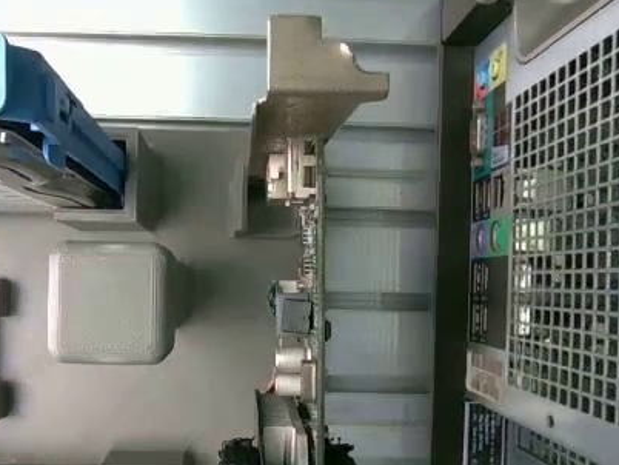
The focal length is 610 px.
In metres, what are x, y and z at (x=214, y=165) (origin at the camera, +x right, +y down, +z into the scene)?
(-0.044, -0.030, 0.279)

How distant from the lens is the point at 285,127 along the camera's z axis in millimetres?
138

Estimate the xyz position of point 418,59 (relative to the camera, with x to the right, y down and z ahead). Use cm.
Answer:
(4.9, -7.9, 29.4)

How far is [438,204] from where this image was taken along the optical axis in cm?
28.0

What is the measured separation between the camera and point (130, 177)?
0.238 metres

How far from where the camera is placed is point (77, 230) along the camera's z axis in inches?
10.53

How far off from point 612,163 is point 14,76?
0.511 ft

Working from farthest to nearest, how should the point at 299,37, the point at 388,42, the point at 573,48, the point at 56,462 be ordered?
1. the point at 388,42
2. the point at 56,462
3. the point at 573,48
4. the point at 299,37

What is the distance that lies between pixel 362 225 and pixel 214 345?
0.088 m

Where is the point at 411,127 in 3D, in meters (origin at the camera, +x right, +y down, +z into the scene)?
(0.047, -0.048, 0.291)

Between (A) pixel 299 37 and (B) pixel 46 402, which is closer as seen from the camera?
(A) pixel 299 37

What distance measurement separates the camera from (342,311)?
0.927 ft

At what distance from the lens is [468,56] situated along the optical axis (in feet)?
0.931

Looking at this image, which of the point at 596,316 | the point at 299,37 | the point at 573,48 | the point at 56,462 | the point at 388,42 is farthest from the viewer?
the point at 388,42

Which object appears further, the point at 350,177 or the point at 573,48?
the point at 350,177

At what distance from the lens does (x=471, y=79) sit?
28.3cm

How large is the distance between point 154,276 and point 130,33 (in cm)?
18.5

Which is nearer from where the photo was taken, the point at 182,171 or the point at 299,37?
the point at 299,37

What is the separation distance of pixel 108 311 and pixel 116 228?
12.5cm

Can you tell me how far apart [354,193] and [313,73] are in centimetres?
17.0

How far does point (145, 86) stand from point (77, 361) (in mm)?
178

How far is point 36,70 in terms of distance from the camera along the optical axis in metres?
0.127

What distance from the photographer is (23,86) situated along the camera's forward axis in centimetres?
12.4
